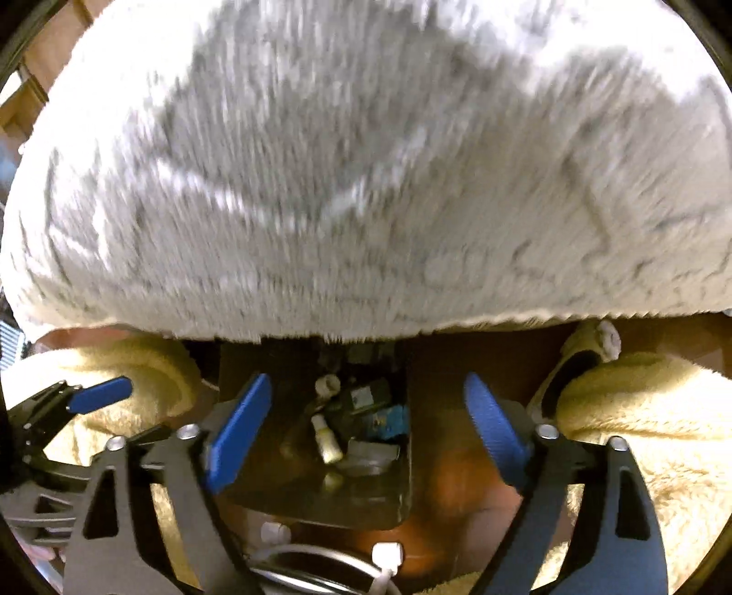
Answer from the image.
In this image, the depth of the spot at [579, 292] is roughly 3.5 in.
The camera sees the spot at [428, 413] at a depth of 15.5 in.
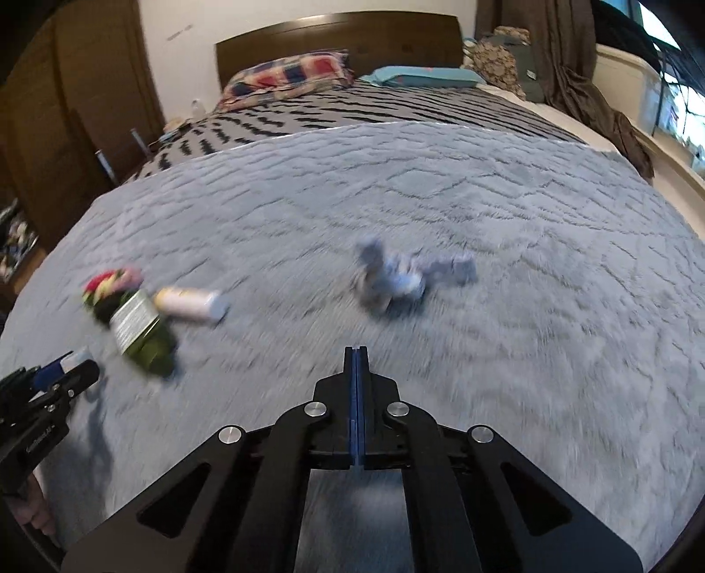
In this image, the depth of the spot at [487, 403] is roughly 4.3 in.
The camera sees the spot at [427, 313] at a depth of 5.9 in.
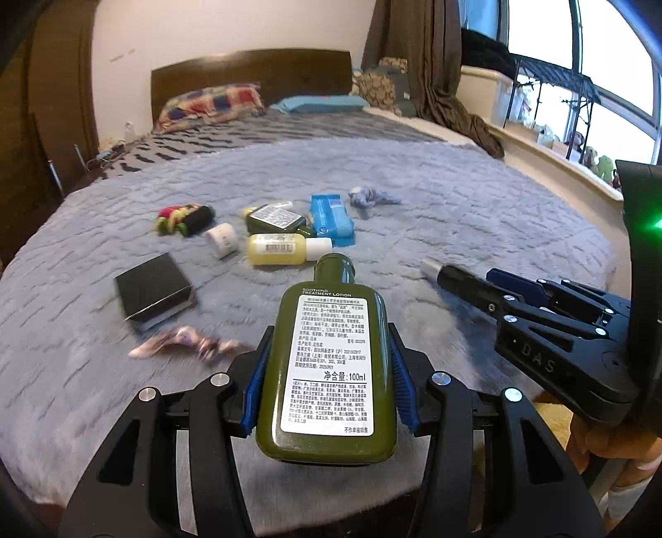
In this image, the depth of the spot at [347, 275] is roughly 5.2 in.
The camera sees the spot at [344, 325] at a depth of 3.9 in.
